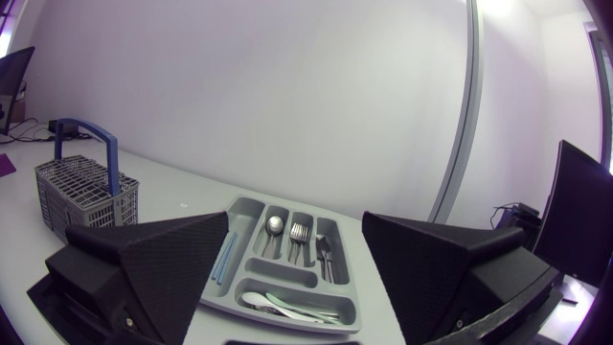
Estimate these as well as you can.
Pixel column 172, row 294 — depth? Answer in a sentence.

Along the camera's viewing axis, pixel column 172, row 294 is 5.2 cm out.

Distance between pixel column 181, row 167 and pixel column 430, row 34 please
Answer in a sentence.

The segment joining pixel column 181, row 167 and pixel column 430, row 34 has a length of 120.3 cm.

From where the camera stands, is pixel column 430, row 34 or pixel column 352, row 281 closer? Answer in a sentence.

Of pixel column 430, row 34 and pixel column 352, row 281, the camera is closer to pixel column 352, row 281.

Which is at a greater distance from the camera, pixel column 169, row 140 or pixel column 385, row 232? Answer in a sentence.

As for pixel column 169, row 140 and pixel column 385, row 232, the farther away is pixel column 169, row 140.

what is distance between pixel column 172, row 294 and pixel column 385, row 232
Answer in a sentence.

A straight line from pixel column 172, row 294 to pixel column 385, row 232 would be 8.1 cm long.

